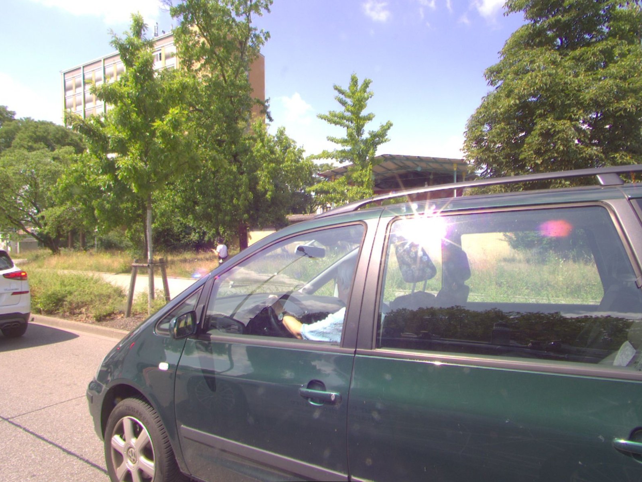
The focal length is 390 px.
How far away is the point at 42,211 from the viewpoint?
29.3 meters

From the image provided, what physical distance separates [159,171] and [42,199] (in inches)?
1123

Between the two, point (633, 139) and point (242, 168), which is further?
point (242, 168)

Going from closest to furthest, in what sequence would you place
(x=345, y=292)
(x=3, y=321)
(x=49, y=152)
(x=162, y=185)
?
(x=345, y=292) < (x=3, y=321) < (x=162, y=185) < (x=49, y=152)

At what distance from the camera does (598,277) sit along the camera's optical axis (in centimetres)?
136

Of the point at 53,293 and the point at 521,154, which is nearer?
the point at 53,293

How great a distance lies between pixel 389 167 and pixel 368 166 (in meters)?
32.7

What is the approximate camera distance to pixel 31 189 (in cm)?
2720

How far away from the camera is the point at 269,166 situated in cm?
1743

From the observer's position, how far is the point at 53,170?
2674 cm

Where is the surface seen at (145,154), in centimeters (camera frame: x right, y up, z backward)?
(-354, 169, -799)

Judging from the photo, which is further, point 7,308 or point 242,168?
point 242,168

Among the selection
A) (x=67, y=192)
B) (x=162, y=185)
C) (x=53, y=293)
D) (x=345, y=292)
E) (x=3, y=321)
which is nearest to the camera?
(x=345, y=292)

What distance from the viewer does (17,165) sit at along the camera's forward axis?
95.6 feet

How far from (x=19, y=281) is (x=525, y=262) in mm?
7761

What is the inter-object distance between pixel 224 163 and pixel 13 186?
89.7ft

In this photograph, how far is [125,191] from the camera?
7627mm

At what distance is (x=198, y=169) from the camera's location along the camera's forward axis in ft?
27.9

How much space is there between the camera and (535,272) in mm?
1335

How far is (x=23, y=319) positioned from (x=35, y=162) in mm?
25943

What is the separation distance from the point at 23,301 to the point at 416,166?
45.1m

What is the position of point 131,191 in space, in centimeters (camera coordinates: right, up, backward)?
(-370, 92, -768)

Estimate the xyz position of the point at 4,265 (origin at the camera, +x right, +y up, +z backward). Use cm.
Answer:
(-515, -38, -638)
